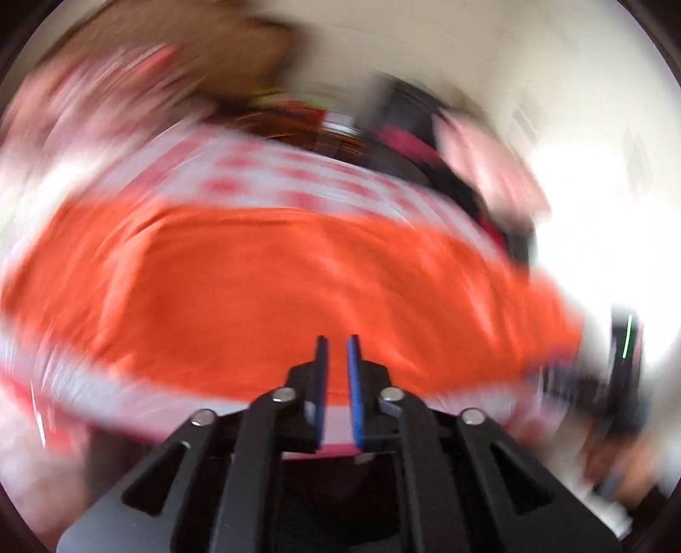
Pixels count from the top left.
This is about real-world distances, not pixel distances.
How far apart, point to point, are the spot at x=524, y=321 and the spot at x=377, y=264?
Roughly 24.3 cm in a straight line.
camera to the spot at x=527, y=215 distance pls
Depth: 92.4 cm.
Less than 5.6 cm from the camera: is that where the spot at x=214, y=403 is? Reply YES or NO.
NO
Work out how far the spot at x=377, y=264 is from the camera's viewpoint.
About 26.0 cm from the camera.
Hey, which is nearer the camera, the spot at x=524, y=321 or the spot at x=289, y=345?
the spot at x=289, y=345
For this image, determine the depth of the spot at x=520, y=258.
103.6 cm or so.
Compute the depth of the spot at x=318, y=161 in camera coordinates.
About 51.6 cm from the camera.
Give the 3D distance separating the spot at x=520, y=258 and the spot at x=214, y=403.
My estimate is 131.8 cm.
